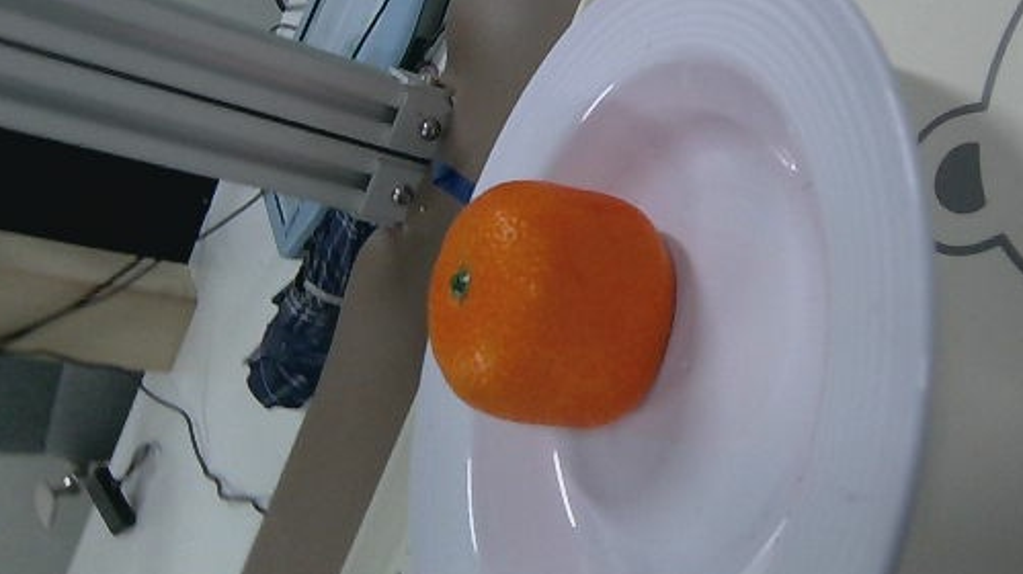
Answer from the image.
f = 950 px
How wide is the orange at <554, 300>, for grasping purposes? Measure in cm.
approximately 6.4 cm
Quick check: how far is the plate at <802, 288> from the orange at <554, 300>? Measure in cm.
approximately 6.0 cm
